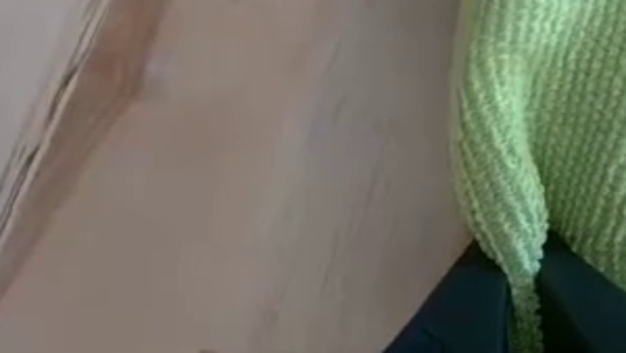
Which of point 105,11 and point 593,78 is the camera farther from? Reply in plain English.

Of point 105,11 and point 593,78, the one sitting further away is point 105,11.

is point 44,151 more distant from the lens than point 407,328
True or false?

true

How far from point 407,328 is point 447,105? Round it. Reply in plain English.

Straight-line distance, point 447,105 to point 407,328: 4 cm.

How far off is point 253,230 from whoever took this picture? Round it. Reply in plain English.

Point 253,230 has a depth from the camera of 11 cm.

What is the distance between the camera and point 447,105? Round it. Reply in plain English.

The z-distance from the camera to point 447,105 is 10 cm.

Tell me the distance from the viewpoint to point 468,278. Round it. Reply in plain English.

From where the picture was taken, point 468,278 is about 9 cm away.

